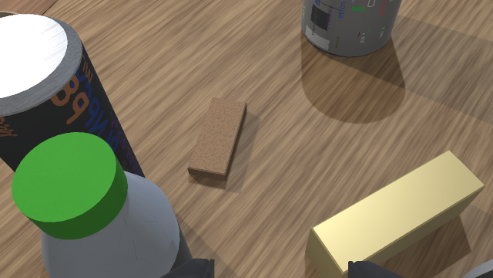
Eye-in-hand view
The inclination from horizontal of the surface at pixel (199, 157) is 0°.
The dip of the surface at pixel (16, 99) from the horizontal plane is 44°.
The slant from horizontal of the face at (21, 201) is 0°.
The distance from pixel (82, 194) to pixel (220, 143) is 16.7 centimetres.
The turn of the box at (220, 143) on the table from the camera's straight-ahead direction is 16°.
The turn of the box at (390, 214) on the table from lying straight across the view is 29°.
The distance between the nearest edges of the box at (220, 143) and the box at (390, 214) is 6.8 centimetres.
